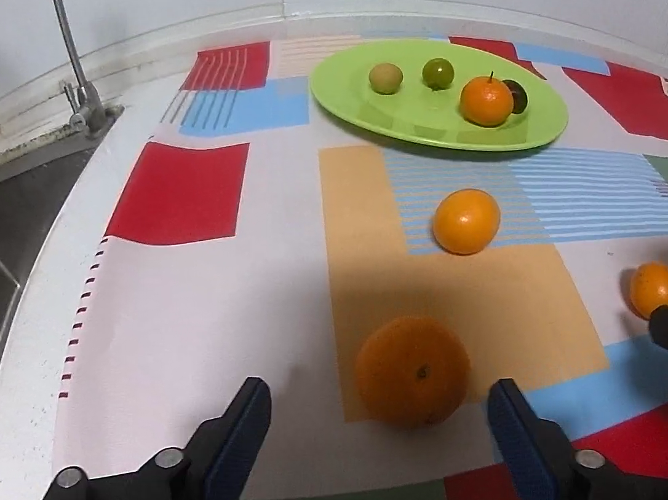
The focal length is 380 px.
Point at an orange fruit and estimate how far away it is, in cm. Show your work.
Pixel: (413, 367)
Edge pixels: (355, 372), (469, 372)
Apparent size = 469 − 355 = 114 px
True size ≈ 3.9 cm
Distance = focal length × true size ÷ apparent size = 380 × 3.9 ÷ 114 = 13.0 cm
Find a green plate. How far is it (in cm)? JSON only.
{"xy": [419, 114], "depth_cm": 26.8}
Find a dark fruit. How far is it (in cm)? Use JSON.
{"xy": [515, 86], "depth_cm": 26.5}
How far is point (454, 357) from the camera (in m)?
0.124
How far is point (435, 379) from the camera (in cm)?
12.0
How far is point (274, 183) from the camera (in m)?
0.220
